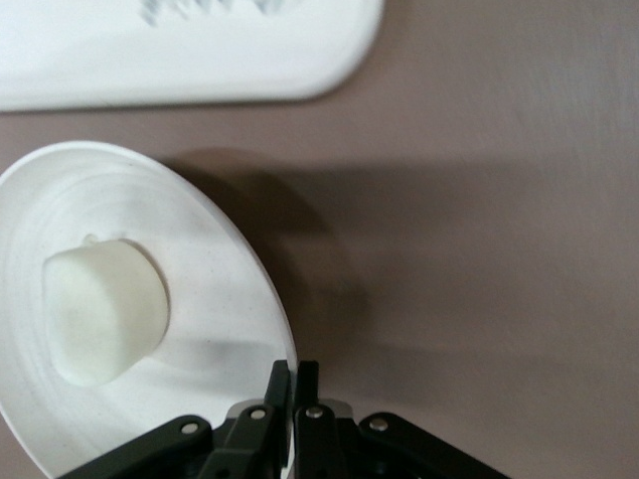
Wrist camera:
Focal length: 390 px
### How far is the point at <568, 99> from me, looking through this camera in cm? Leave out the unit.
13.0

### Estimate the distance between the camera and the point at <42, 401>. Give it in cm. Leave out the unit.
23.4

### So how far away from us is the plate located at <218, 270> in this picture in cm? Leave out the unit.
19.2

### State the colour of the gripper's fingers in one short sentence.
The gripper's fingers are black.

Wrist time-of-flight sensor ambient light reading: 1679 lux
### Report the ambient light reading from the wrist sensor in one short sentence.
The wrist sensor's ambient light reading is 1679 lux.

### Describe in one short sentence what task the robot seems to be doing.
The gripper seems to be holding a white dish by its rim, perhaps to move or tip it.

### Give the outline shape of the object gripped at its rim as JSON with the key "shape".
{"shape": "round"}

